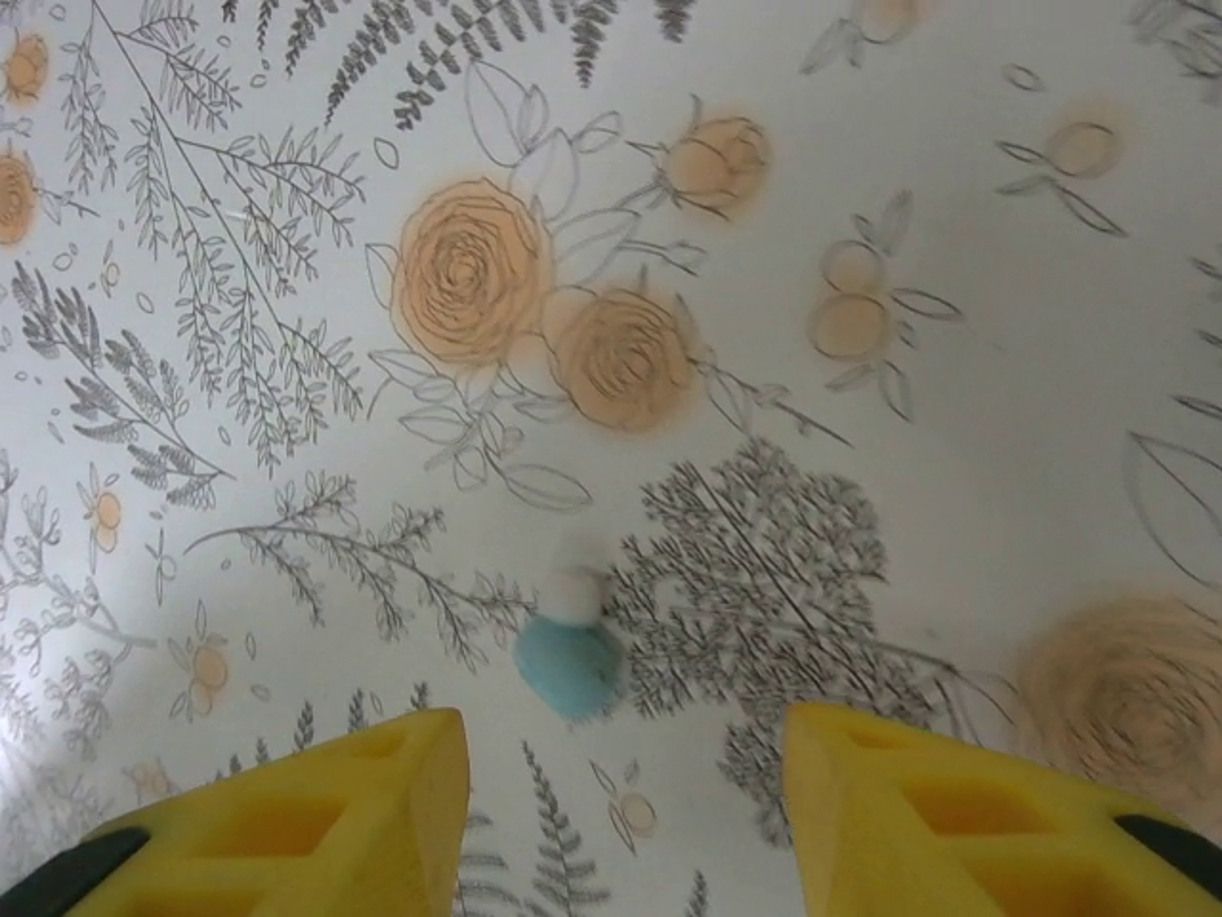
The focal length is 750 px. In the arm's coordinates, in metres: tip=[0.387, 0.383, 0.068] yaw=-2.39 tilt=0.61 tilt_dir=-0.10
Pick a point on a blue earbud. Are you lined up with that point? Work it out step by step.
Blue earbud: pixel (569, 665)
Spot straight below the gripper: (736, 648)
Error right in the picture ≈ -0.028 m
Error up in the picture ≈ -0.002 m
Picture right, in the arm's axes = (cos(yaw), sin(yaw)) = (cos(-2.39), sin(-2.39)) = (-0.731, -0.683)
Picture up, in the arm's axes = (-sin(yaw), cos(yaw)) = (0.683, -0.731)
Move = error right × picture right + error up × picture up = -0.028 × (-0.731, -0.683) + (-0.002) × (0.683, -0.731) = (0.019, 0.021) m
Goal = tip + move = (0.387, 0.383) + (0.019, 0.021) = (0.406, 0.404) m
Length of the move = √(0.019² + 0.021²) = 0.028 m
Lined up (within 0.02 m)? 0.028 ≥ 0.02, so no
